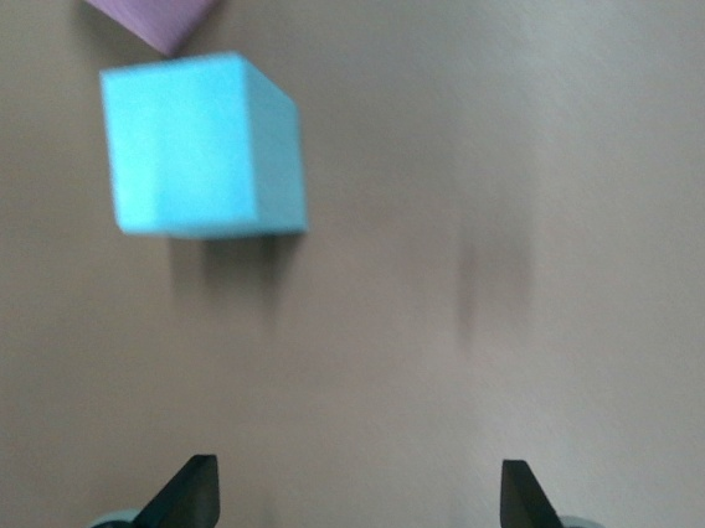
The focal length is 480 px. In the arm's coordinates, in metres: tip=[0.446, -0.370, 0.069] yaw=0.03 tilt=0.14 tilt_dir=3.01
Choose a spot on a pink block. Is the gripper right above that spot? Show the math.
Pink block: at (161, 24)
Where the gripper would land: (392, 416)
Offset right in the image ≈ -0.103 m
Offset up in the image ≈ 0.191 m
Image right, in the arm's axes = (cos(yaw), sin(yaw)) = (cos(0.03), sin(0.03)) = (1.000, 0.030)
Image up, in the arm's axes = (-sin(yaw), cos(yaw)) = (-0.030, 1.000)
Move = offset right × image right + offset up × image up = -0.103 × (1.000, 0.030) + 0.191 × (-0.030, 1.000) = (-0.109, 0.188) m
Target = tip + move = (0.446, -0.370) + (-0.109, 0.188) = (0.337, -0.182) m
Distance to move = √((-0.109)² + 0.188²) = 0.217 m
Lined up (within 0.02 m)? 0.217 ≥ 0.02, so no
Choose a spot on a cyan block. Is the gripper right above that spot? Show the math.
Cyan block: at (204, 130)
Where the gripper would land: (392, 416)
Offset right in the image ≈ -0.062 m
Offset up in the image ≈ 0.128 m
Image right, in the arm's axes = (cos(yaw), sin(yaw)) = (cos(0.03), sin(0.03)) = (1.000, 0.030)
Image up, in the arm's axes = (-sin(yaw), cos(yaw)) = (-0.030, 1.000)
Move = offset right × image right + offset up × image up = -0.062 × (1.000, 0.030) + 0.128 × (-0.030, 1.000) = (-0.066, 0.126) m
Target = tip + move = (0.446, -0.370) + (-0.066, 0.126) = (0.380, -0.244) m
Distance to move = √((-0.066)² + 0.126²) = 0.142 m
Lined up (within 0.02 m)? 0.142 ≥ 0.02, so no
